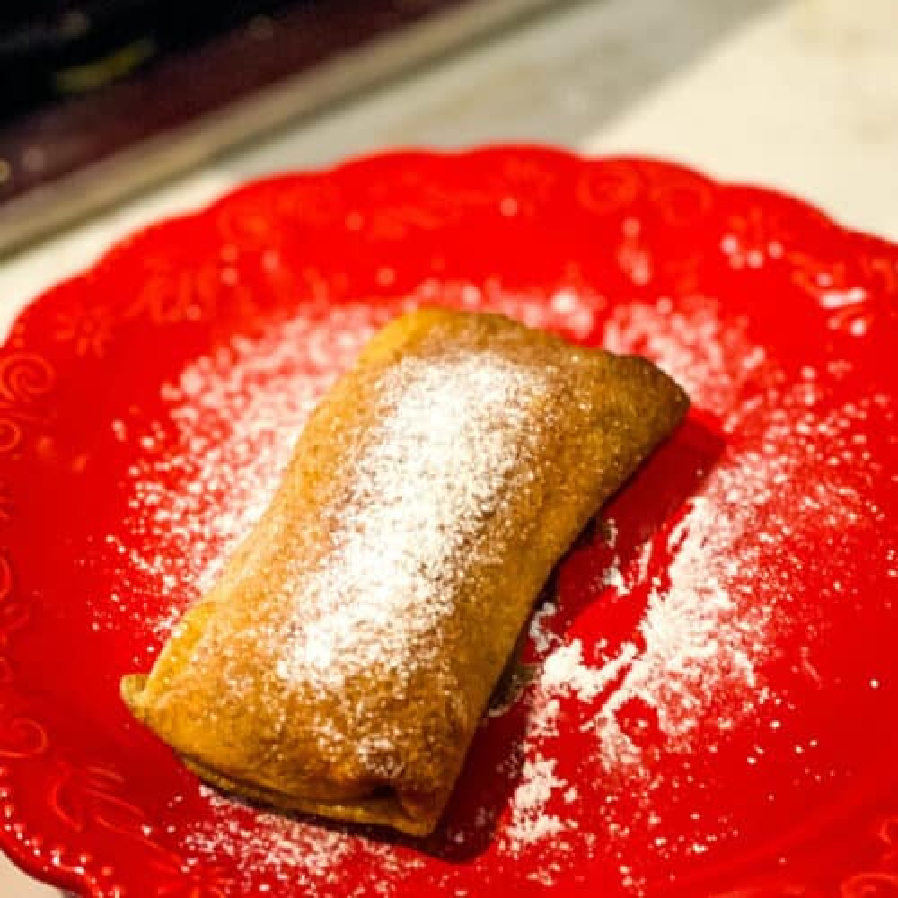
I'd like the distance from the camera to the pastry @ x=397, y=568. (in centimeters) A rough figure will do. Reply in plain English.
In camera coordinates, the pastry @ x=397, y=568 has a depth of 36cm.
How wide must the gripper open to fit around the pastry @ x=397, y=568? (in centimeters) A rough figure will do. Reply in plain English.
The real-world width of the pastry @ x=397, y=568 is close to 6cm.
